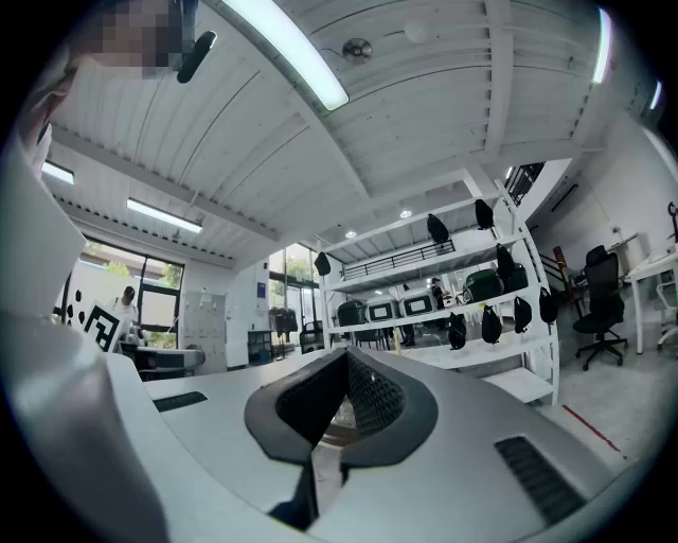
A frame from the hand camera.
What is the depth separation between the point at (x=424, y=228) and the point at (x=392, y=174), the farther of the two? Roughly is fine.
0.5 meters
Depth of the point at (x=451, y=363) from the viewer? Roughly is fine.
1.0 meters
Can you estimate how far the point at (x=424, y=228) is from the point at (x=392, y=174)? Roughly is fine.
1.1 meters
